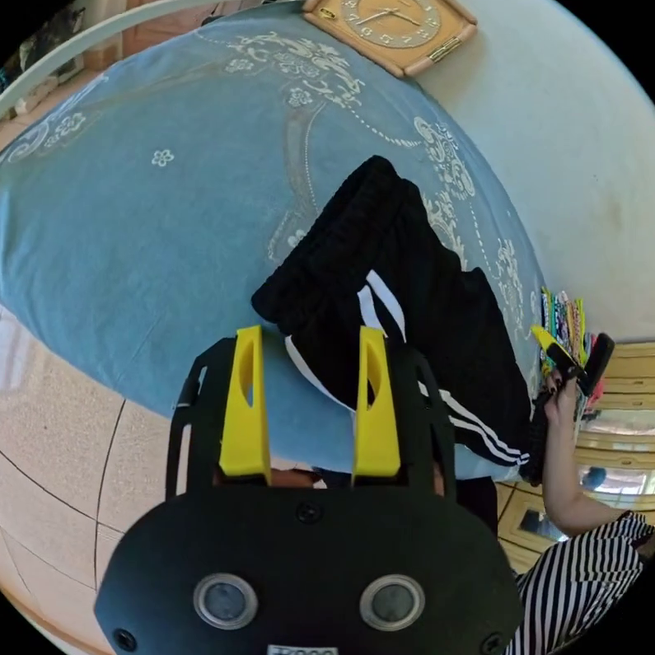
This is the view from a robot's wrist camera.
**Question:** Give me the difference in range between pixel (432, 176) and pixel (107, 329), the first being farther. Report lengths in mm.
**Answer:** 326 mm

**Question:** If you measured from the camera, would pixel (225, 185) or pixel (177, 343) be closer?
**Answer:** pixel (177, 343)

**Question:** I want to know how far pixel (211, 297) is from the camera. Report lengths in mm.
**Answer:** 222 mm

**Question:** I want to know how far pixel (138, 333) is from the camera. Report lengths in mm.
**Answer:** 180 mm

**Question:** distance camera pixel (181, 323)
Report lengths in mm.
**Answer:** 204 mm

